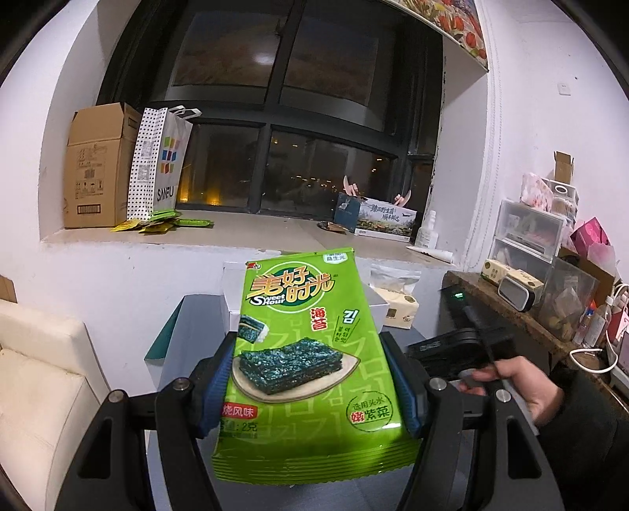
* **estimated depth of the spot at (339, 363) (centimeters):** 10
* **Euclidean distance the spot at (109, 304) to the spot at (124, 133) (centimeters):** 50
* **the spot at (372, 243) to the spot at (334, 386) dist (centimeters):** 83
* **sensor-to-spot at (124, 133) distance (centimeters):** 47
